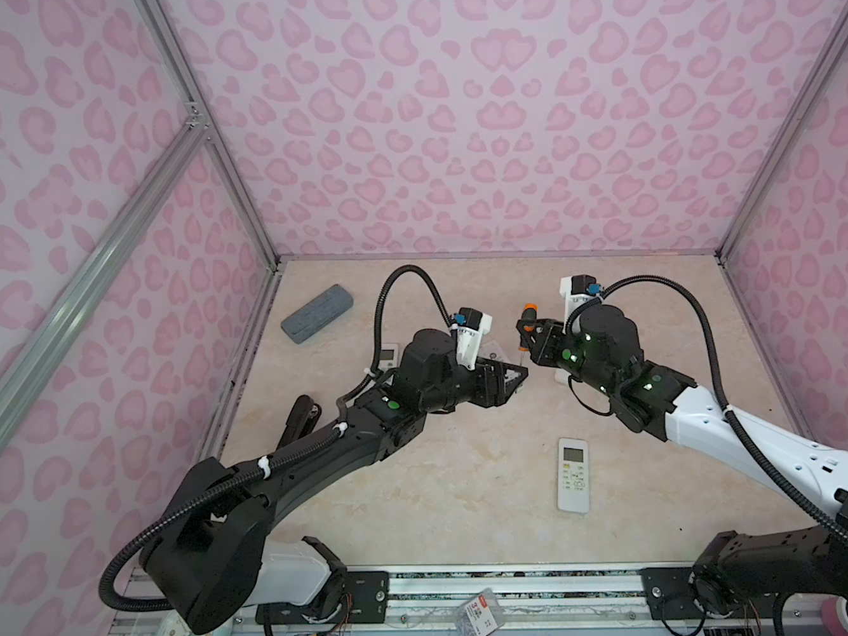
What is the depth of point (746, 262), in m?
1.212
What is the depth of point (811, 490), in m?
0.445
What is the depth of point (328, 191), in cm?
110.8
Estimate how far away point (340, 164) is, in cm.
105.7
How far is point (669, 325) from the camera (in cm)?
109.6
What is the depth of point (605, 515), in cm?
82.8
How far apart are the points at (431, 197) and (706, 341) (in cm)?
71.2
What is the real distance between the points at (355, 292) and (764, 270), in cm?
98.2
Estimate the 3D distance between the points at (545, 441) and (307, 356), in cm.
53.9
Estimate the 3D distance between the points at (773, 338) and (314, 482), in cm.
105.8
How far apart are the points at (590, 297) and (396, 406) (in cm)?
31.9
